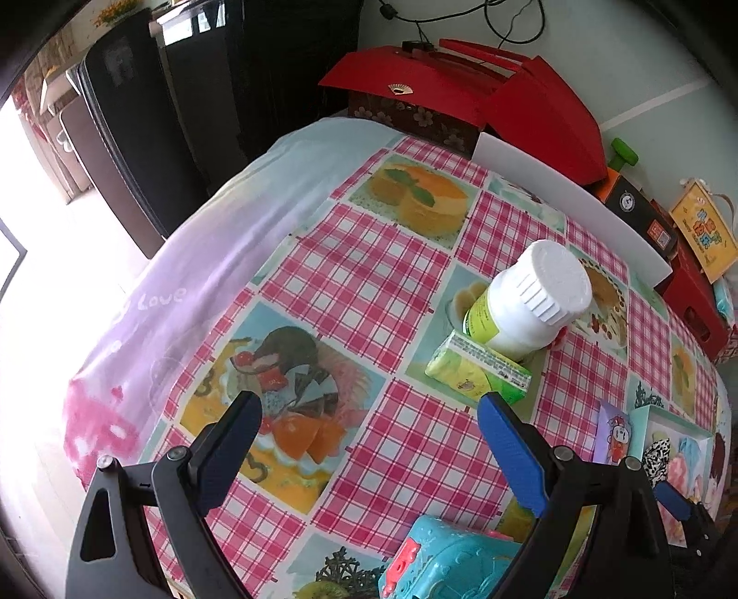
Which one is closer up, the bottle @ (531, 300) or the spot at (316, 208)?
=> bottle @ (531, 300)
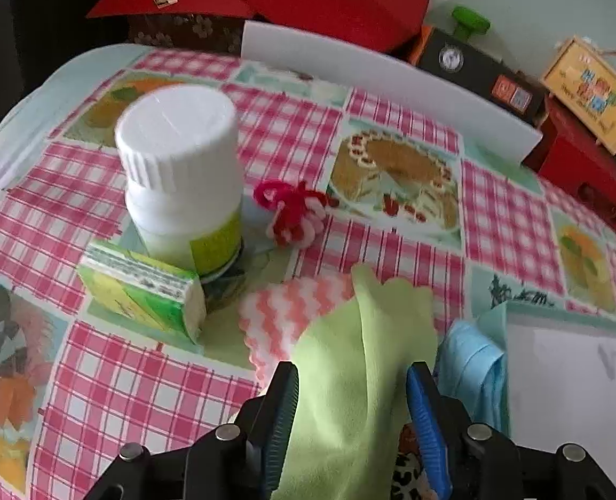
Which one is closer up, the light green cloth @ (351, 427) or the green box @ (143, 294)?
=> light green cloth
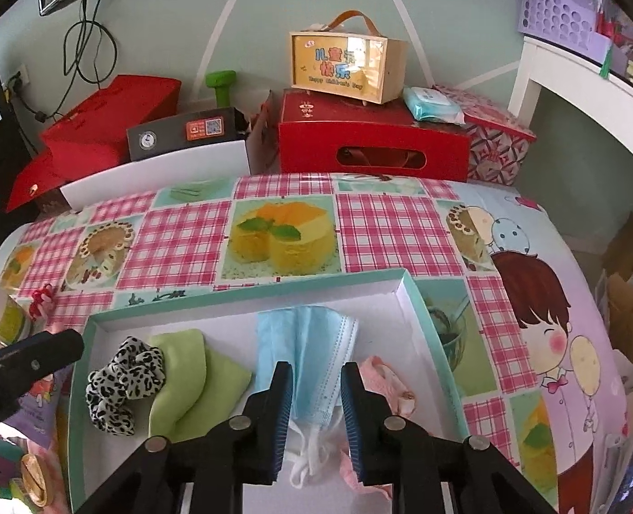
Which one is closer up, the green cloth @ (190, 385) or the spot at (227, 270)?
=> green cloth @ (190, 385)
